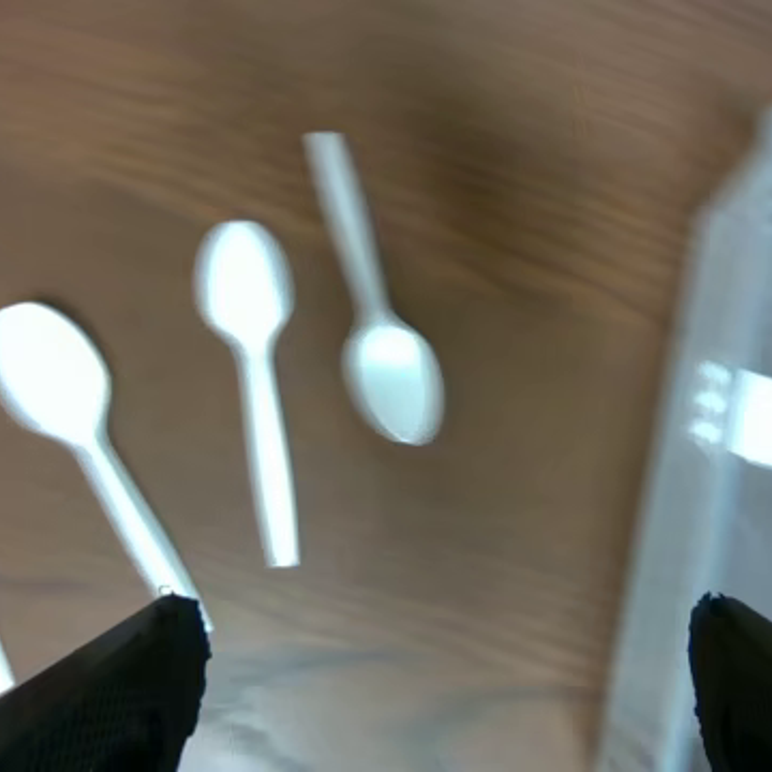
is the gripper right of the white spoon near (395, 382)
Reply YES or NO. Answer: YES
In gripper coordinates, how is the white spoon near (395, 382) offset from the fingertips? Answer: left by 2.1 cm; down by 7.2 cm; forward by 22.8 cm
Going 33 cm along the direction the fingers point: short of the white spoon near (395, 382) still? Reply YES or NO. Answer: NO
